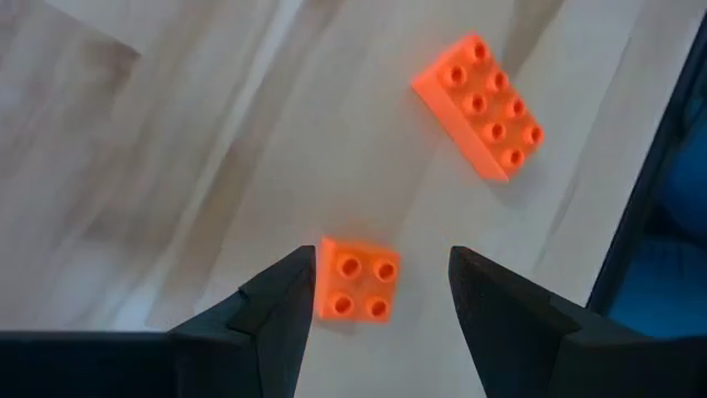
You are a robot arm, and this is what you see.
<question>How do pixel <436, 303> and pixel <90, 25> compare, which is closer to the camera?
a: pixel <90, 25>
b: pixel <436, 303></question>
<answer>a</answer>
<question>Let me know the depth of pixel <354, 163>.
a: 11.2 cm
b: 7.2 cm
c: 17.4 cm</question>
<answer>c</answer>
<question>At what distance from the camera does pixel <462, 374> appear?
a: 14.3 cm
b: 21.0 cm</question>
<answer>b</answer>
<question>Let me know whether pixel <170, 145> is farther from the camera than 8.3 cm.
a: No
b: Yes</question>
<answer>b</answer>
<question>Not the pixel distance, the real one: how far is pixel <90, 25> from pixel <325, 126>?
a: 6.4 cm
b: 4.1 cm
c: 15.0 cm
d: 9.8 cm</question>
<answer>d</answer>
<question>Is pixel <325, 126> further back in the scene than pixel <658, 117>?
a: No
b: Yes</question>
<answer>a</answer>
